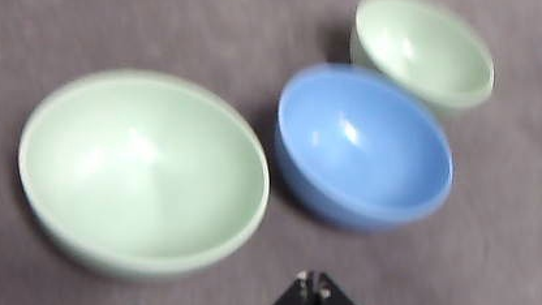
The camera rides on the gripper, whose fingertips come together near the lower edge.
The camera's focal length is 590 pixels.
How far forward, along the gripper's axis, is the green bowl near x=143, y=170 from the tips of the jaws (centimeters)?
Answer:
Roughly 24.7 centimeters.
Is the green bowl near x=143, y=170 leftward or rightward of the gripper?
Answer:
Left.
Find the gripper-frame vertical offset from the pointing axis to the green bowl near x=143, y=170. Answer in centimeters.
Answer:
6.1 centimeters down.
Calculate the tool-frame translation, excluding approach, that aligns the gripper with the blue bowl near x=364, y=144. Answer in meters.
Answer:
0.041 meters right; 0.072 meters down.
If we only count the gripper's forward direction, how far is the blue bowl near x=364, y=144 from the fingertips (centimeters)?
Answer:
Roughly 34.0 centimeters.
